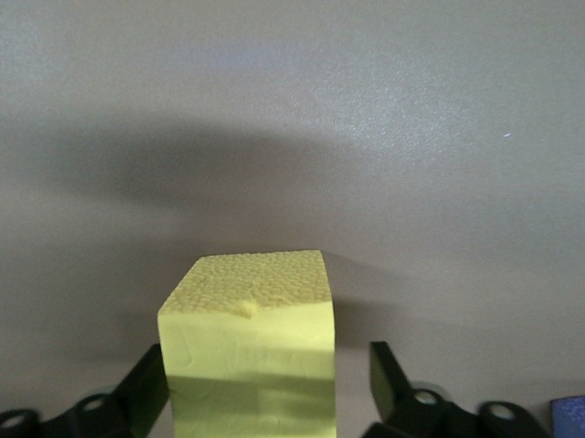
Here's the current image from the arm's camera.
Question: Tell me the distance between the camera and pixel 121,237.
A. 16 centimetres
B. 28 centimetres
Answer: A

Question: What depth would a depth sensor at the camera report for pixel 214,46?
A. 8 centimetres
B. 15 centimetres
C. 4 centimetres
D. 27 centimetres
Answer: B

Question: Estimate the camera's range to pixel 90,24.
A. 8 centimetres
B. 14 centimetres
Answer: B

Question: What's the distance to pixel 390,18 from the camera position?
A. 28 centimetres
B. 14 centimetres
Answer: B

Question: Estimate the true distance between pixel 390,18 and pixel 121,237.
A. 15 centimetres
B. 5 centimetres
C. 9 centimetres
D. 27 centimetres
Answer: A

Question: Pixel 214,46 to pixel 312,265, how far?
A. 6 centimetres
B. 25 centimetres
C. 10 centimetres
D. 16 centimetres
Answer: C

Question: Can you tell how far pixel 312,265 is from the camera?
A. 24 centimetres
B. 15 centimetres
Answer: B

